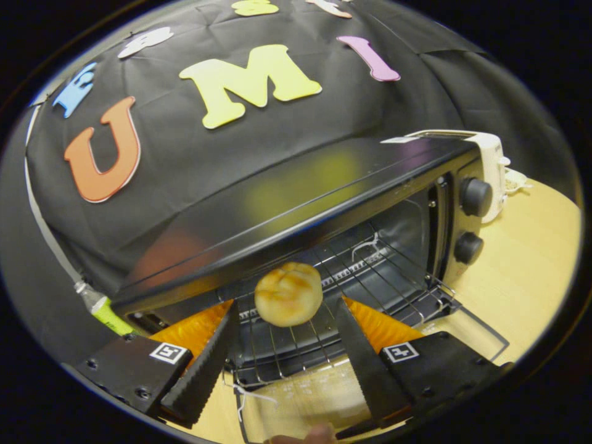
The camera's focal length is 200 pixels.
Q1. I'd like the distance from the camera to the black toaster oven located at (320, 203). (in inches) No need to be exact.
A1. about 4 inches

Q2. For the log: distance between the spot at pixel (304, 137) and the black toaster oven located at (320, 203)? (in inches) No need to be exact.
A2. about 17 inches

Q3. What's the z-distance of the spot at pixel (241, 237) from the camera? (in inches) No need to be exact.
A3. about 4 inches

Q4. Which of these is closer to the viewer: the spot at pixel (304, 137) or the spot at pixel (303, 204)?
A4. the spot at pixel (303, 204)

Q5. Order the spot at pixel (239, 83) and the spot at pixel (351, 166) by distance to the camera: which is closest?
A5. the spot at pixel (351, 166)

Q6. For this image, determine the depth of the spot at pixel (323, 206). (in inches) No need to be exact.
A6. about 4 inches

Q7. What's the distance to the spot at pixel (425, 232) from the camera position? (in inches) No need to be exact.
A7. about 7 inches

